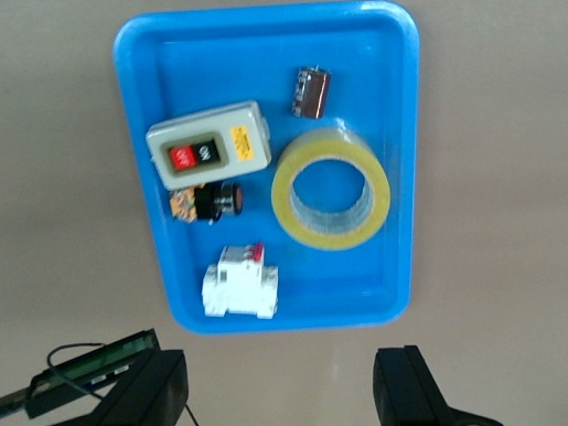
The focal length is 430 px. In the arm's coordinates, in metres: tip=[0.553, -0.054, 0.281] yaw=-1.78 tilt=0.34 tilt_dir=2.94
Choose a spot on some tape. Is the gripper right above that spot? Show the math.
Tape: at (340, 231)
Going straight down, the gripper lands at: (294, 169)
Gap right in the picture ≈ 0.043 m
Gap up in the picture ≈ -0.067 m
Picture right, in the arm's axes = (cos(yaw), sin(yaw)) = (cos(-1.78), sin(-1.78)) = (-0.208, -0.978)
Picture up, in the arm's axes = (-sin(yaw), cos(yaw)) = (0.978, -0.208)
Move = gap right * picture right + gap up * picture up = 0.043 * (-0.208, -0.978) + (-0.067) * (0.978, -0.208) = (-0.074, -0.028) m
New position = tip + move = (0.553, -0.054) + (-0.074, -0.028) = (0.479, -0.082) m
Length of the move = sqrt((-0.074)^2 + (-0.028)^2) = 0.079 m
Lined up (within 0.02 m)? 0.079 >= 0.02, so no
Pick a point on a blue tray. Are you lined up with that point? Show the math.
Blue tray: at (185, 61)
Going straight down, the gripper lands at: (294, 169)
Gap right in the picture ≈ -0.097 m
Gap up in the picture ≈ 0.089 m
Picture right, in the arm's axes = (cos(yaw), sin(yaw)) = (cos(-1.78), sin(-1.78)) = (-0.208, -0.978)
Picture up, in the arm's axes = (-sin(yaw), cos(yaw)) = (0.978, -0.208)
Move = gap right * picture right + gap up * picture up = -0.097 * (-0.208, -0.978) + 0.089 * (0.978, -0.208) = (0.107, 0.076) m
New position = tip + move = (0.553, -0.054) + (0.107, 0.076) = (0.660, 0.022) m
Length of the move = sqrt(0.107^2 + 0.076^2) = 0.131 m
Lined up (within 0.02 m)? 0.131 >= 0.02, so no
